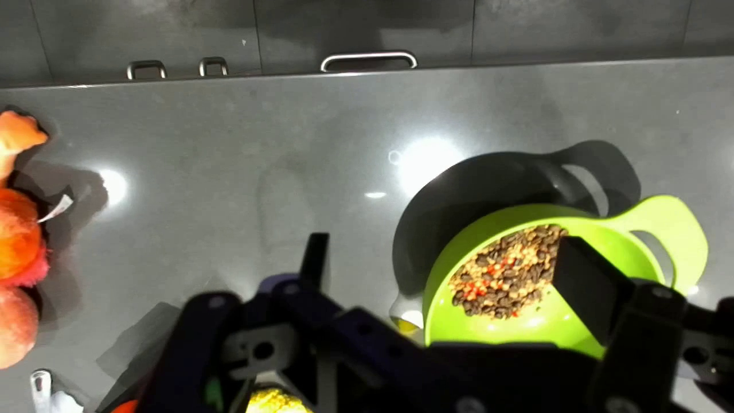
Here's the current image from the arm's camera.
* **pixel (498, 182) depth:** 0.374 metres
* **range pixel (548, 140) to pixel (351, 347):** 0.330 metres
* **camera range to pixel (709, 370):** 0.114 metres
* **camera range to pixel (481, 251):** 0.377 metres
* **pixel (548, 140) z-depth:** 0.362 metres
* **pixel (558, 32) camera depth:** 1.166 metres
